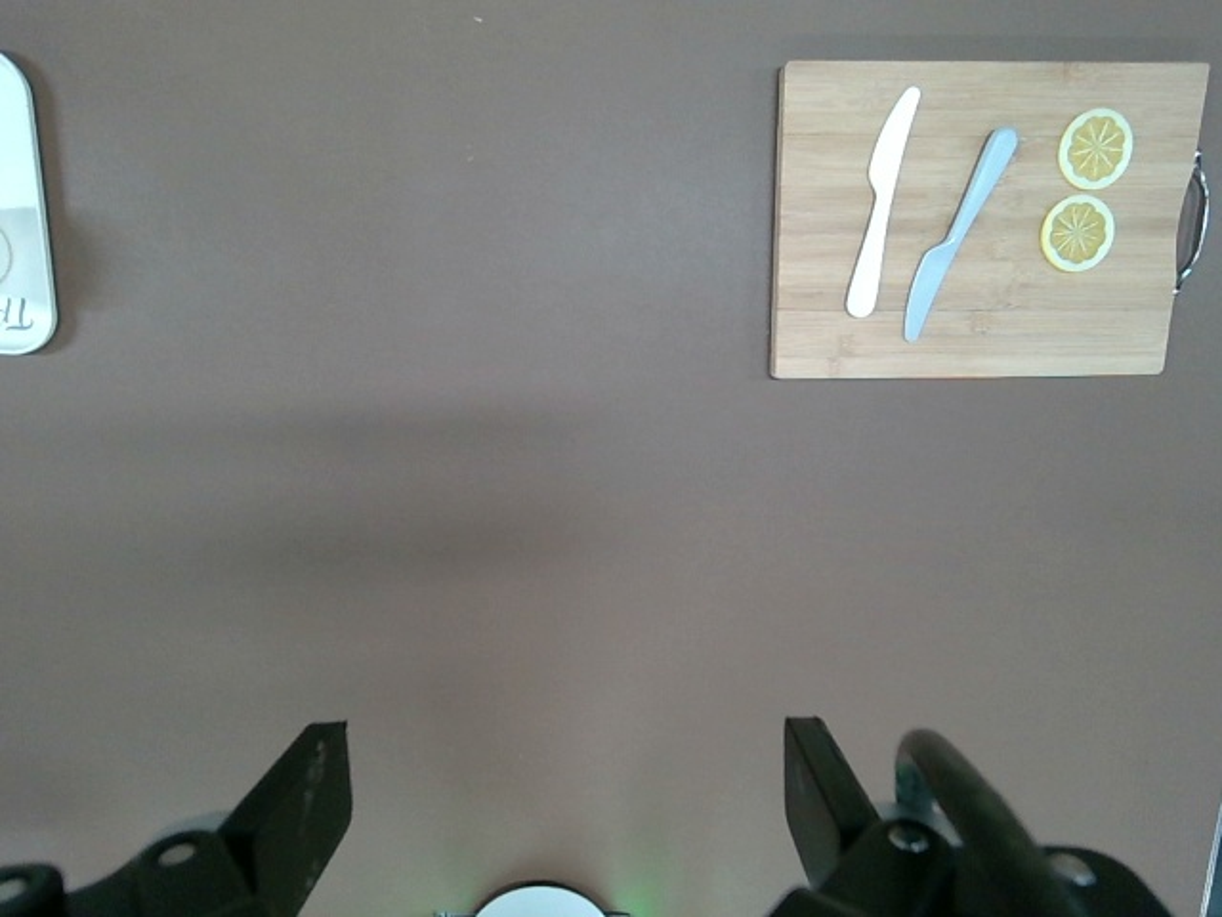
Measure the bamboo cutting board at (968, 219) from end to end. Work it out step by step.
Actual size ≈ 32.7 cm
Endpoints: (775, 218), (1176, 222)
Size in pixels = √((1176 − 775)² + (222 − 218)²) = 401 px
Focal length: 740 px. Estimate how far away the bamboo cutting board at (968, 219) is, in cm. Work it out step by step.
Distance = focal length × actual size / size in pixels = 740 × 32.7 / 401 = 60.3 cm
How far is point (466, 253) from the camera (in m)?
0.58
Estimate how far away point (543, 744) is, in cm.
67.0
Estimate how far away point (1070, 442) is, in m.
0.63
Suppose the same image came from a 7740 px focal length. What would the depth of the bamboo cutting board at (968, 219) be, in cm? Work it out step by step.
Distance = focal length × actual size / size in pixels = 7740 × 32.7 / 401 = 631.2 cm
